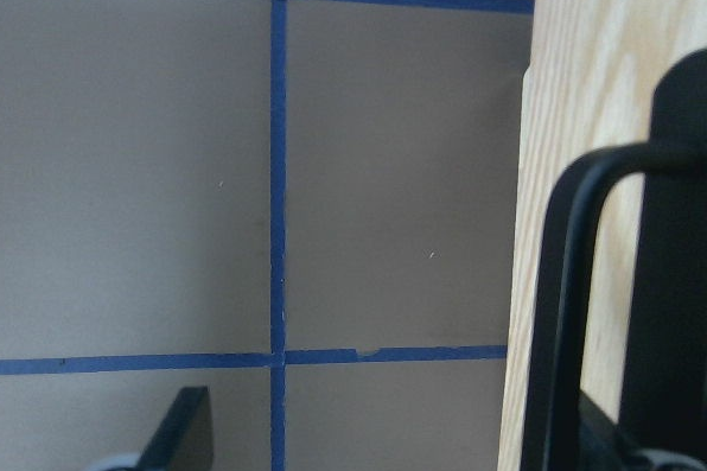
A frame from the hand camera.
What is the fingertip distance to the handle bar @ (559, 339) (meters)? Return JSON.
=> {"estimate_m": 0.059}
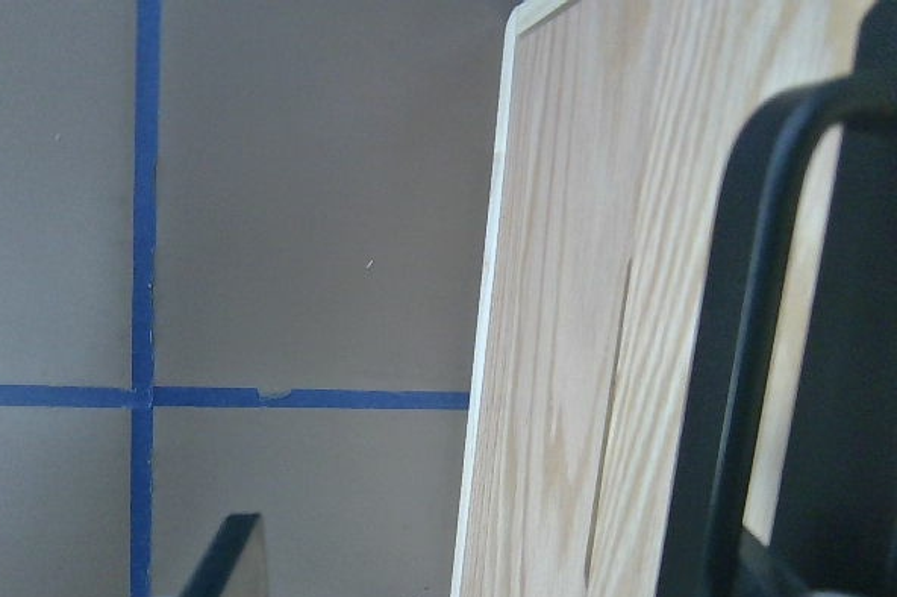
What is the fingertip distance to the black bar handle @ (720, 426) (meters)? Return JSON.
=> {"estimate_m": 0.063}
